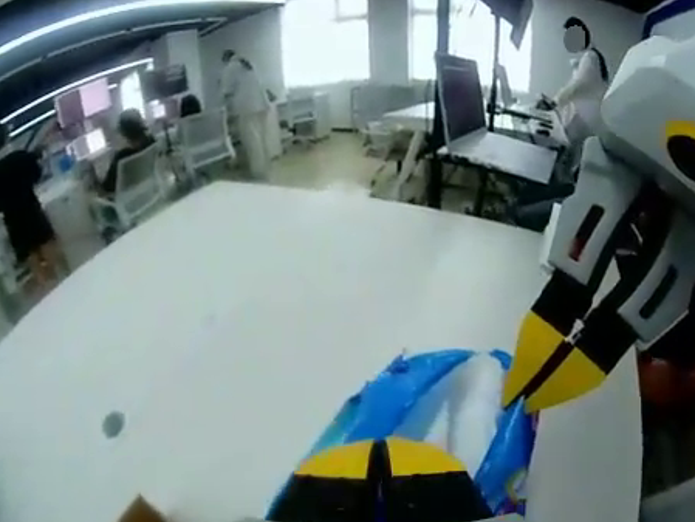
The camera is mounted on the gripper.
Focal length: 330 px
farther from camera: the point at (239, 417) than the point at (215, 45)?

No.

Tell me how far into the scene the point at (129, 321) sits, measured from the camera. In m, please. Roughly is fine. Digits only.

0.5

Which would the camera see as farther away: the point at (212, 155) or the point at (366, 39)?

point at (366, 39)

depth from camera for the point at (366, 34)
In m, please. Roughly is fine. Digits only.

4.0

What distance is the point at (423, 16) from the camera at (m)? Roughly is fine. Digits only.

3.5

